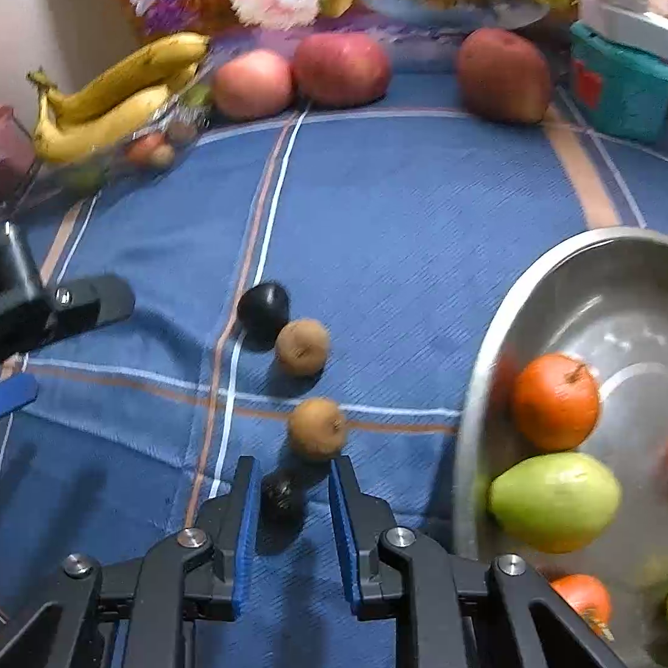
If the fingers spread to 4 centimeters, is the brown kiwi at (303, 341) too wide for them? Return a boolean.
False
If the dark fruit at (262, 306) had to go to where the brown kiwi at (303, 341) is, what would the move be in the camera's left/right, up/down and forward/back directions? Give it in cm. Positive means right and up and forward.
(+2, -2, -1)
